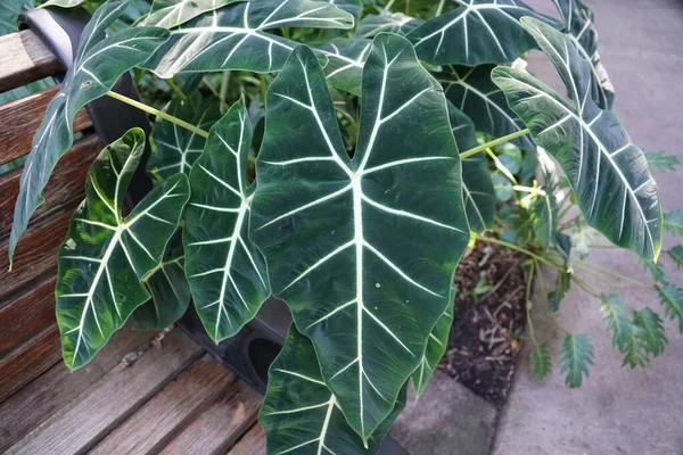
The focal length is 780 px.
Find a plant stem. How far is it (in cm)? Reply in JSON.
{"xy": [158, 114], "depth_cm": 89.1}
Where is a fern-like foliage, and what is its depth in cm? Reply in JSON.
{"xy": [576, 358], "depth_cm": 120.0}
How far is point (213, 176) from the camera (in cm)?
88.1
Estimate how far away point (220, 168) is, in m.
0.877
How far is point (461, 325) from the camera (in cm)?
139.4
